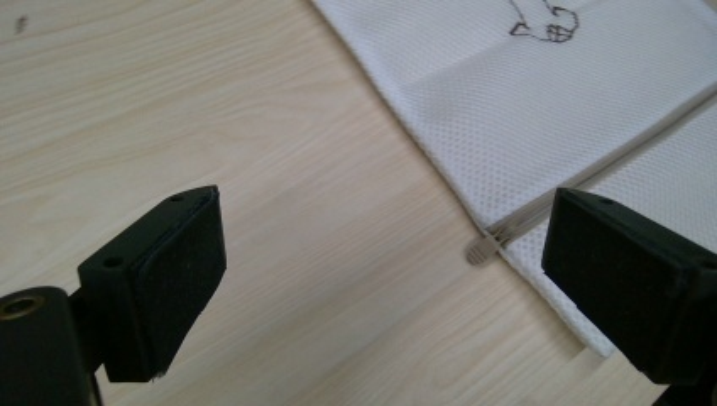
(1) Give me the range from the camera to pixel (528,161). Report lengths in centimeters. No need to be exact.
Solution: Pixel (528,161) sits about 24 centimeters away.
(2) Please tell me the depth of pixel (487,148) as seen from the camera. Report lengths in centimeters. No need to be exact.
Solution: 24 centimeters.
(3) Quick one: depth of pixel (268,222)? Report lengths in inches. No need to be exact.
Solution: 8 inches or so.
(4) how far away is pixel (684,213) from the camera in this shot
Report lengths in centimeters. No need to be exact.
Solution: It's 24 centimeters away.
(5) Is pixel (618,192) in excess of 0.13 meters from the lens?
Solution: yes
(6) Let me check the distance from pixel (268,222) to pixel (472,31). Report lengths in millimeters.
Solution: Best guess: 206 millimeters.
